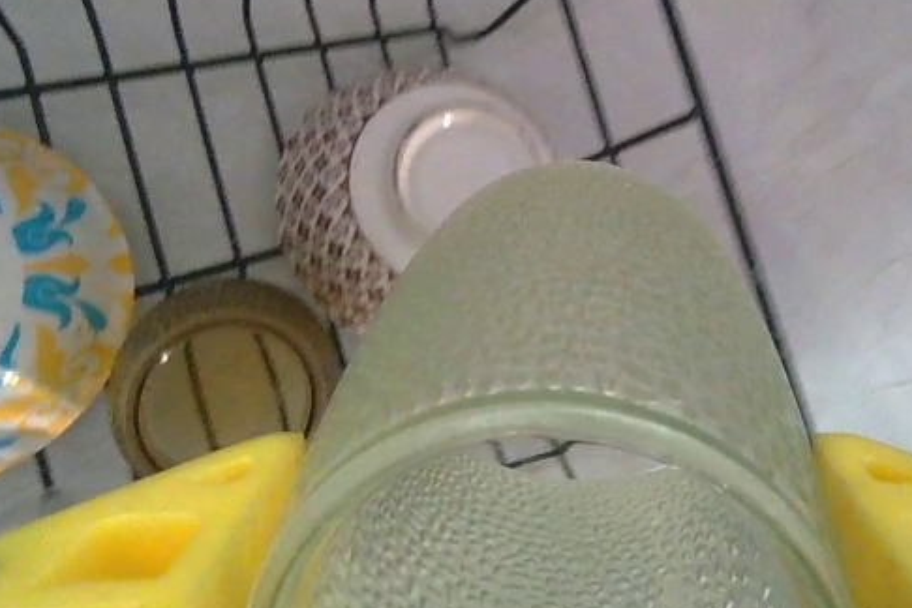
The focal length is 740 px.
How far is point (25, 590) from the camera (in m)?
0.061
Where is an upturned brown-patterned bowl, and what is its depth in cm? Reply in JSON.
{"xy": [410, 171], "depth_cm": 24.0}
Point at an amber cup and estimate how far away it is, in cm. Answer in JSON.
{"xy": [214, 380], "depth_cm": 19.3}
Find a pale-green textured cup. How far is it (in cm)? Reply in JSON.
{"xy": [562, 368], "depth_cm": 6.5}
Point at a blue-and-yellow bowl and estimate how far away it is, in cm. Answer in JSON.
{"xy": [15, 293], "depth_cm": 20.6}
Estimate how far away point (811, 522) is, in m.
0.064
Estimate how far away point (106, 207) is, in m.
0.256
